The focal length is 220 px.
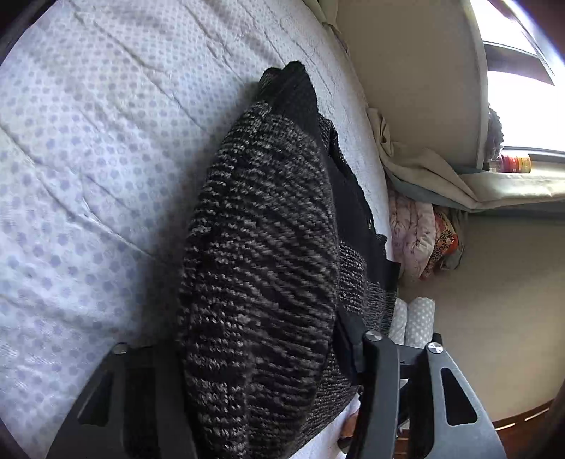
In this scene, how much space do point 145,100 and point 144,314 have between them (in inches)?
3.43

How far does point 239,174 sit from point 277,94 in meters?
0.061

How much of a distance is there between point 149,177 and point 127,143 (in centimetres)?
1.7

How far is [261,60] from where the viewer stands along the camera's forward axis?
0.421ft

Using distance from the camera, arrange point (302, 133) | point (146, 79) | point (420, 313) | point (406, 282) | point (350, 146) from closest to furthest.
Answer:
point (146, 79) → point (302, 133) → point (350, 146) → point (420, 313) → point (406, 282)

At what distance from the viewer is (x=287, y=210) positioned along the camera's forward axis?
0.083 m

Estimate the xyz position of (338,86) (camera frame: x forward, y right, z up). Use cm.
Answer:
(30.1, 11.0, 26.9)

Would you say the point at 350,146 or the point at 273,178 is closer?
the point at 273,178

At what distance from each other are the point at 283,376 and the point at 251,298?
0.108ft

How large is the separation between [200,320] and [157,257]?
0.034m

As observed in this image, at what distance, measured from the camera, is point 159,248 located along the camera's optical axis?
0.257ft

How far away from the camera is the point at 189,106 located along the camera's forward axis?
3.24 inches

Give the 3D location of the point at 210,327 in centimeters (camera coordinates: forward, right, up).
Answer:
(6.1, -2.1, -2.7)

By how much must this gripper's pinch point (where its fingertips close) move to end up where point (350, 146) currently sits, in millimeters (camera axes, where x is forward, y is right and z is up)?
(191, 122, 189)

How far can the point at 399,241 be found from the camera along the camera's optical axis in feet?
2.487

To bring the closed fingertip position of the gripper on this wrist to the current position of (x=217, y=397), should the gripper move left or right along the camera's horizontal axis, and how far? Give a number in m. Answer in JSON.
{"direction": "left", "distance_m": 0.019}

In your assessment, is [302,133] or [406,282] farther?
[406,282]

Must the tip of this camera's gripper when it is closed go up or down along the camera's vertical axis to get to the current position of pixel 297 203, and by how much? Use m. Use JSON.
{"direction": "up", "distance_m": 0.049}

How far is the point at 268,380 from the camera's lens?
6.7 centimetres

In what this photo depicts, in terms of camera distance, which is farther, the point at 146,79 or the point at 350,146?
the point at 350,146

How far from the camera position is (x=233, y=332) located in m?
0.063

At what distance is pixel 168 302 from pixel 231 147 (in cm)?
7.0

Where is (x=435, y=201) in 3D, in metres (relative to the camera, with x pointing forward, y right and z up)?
(0.701, 0.649, 0.157)

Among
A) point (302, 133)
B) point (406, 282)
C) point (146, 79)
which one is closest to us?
point (146, 79)

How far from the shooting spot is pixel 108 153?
0.179ft

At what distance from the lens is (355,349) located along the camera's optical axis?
2.87 inches

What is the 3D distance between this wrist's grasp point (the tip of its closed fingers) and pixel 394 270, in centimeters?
38.4
